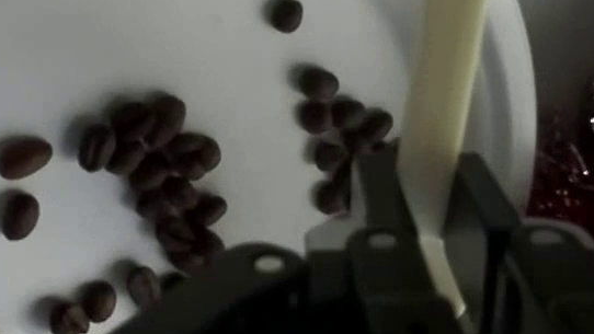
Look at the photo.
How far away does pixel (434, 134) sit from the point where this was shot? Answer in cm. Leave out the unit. 15.2
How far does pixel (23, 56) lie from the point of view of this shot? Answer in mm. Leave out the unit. 169
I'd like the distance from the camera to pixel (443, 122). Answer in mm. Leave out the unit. 151
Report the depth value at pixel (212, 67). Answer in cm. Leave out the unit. 19.5
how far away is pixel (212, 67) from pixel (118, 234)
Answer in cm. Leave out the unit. 4.7
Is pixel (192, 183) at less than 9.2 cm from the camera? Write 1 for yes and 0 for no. 0
